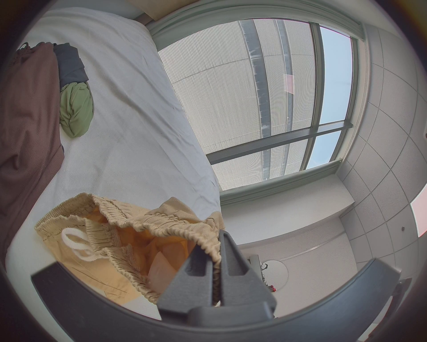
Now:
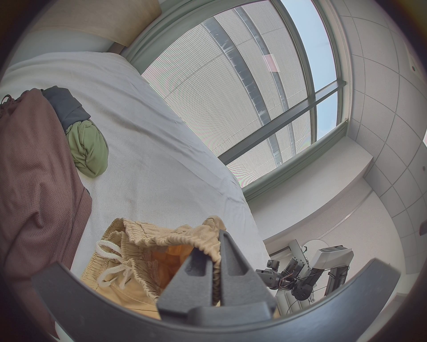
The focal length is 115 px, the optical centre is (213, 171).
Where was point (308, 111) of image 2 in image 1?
[307, 140]
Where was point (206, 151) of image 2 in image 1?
[195, 145]
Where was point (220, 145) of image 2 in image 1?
[213, 144]
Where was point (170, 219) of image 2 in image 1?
[131, 198]
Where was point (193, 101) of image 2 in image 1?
[199, 93]
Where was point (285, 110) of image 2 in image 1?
[286, 131]
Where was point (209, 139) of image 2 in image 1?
[203, 135]
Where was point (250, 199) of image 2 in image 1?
[223, 204]
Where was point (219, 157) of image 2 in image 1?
[207, 155]
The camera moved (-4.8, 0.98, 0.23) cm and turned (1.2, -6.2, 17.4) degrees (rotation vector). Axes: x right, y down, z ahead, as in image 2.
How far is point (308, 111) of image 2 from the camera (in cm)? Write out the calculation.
Same point in image 1: (307, 140)
Lens distortion: too large to triangulate
Depth ≈ 130.3 cm
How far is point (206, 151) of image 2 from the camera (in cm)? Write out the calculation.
Same point in image 1: (195, 145)
Lens distortion: small
Without the rotation = (195, 145) rotated by (-1.2, 6.2, -17.4) degrees = (201, 152)
Disparity in x = 201 - 206 = -5 px, too small to triangulate
Depth ≈ 108.2 cm
